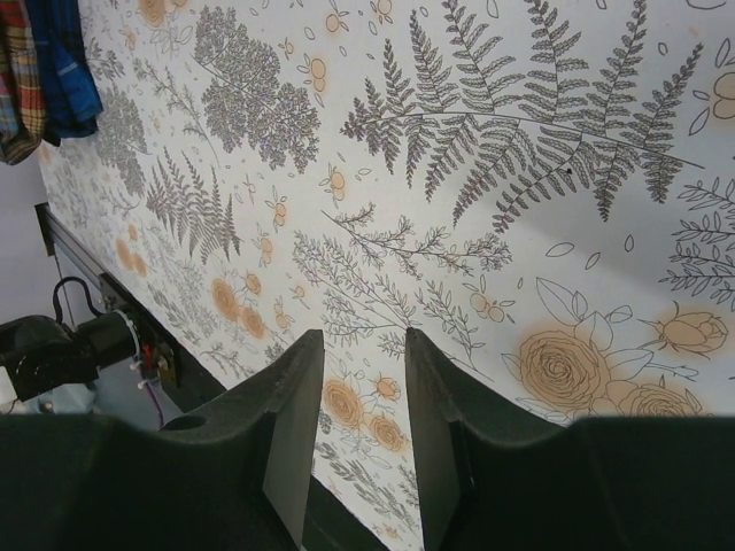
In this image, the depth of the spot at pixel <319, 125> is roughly 10in.
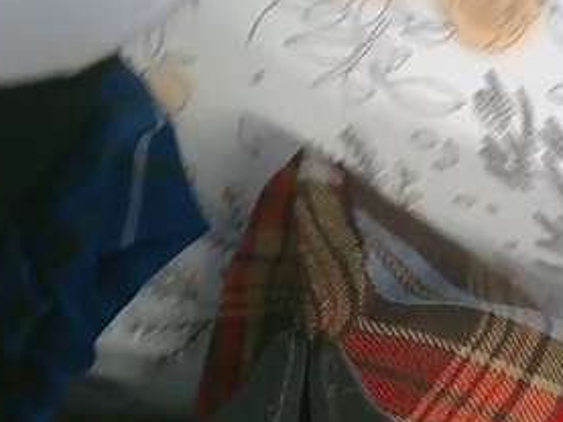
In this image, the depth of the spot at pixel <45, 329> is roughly 6in.
